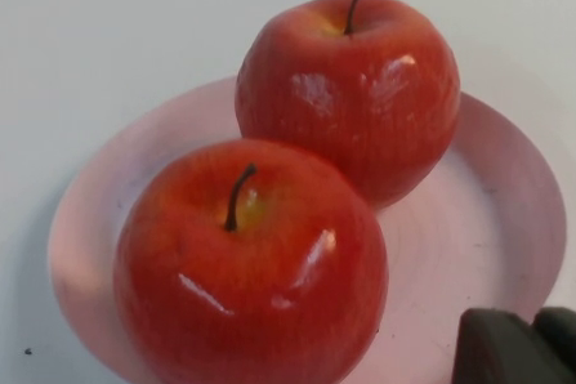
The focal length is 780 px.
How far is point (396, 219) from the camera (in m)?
0.302
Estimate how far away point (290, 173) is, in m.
0.226
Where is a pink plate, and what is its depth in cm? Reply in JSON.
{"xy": [474, 237], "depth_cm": 29.0}
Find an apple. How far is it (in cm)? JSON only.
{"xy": [251, 268], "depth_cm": 20.8}
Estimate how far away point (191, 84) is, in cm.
39.5
